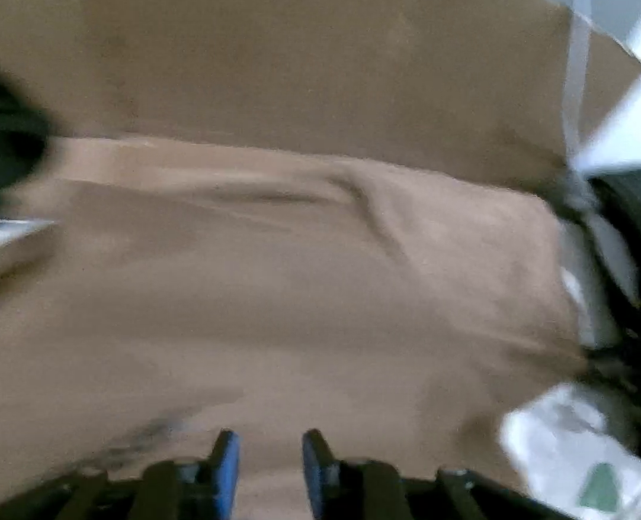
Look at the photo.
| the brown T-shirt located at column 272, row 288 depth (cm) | 26.4 |
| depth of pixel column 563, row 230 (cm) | 37.0 |
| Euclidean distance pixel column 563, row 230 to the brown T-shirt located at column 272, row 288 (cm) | 28.7 |
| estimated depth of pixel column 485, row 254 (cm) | 32.5 |
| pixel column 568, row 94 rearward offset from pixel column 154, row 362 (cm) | 11.0 |
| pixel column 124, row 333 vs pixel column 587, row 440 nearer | pixel column 124, row 333 |
